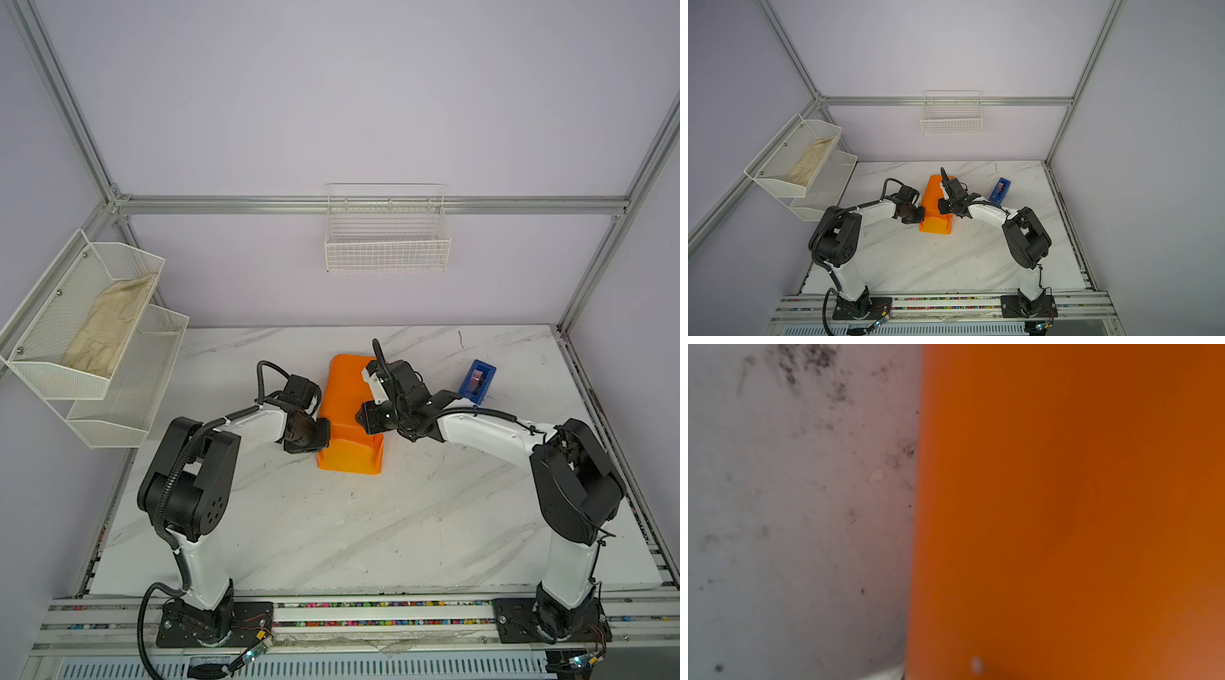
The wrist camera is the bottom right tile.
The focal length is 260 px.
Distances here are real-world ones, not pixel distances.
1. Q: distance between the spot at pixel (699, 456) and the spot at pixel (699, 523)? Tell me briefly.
17 millimeters or so.
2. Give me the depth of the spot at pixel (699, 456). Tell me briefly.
61 millimeters, roughly.
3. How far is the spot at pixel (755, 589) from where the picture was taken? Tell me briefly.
73 millimeters.
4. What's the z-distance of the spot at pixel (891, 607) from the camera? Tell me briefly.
About 91 millimeters from the camera.
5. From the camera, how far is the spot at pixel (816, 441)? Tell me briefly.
71 millimeters, roughly.
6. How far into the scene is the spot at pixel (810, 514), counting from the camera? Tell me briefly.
75 millimeters.
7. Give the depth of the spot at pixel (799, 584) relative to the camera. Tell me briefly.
78 millimeters or so.
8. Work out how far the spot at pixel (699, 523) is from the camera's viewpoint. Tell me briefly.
About 64 millimeters from the camera.
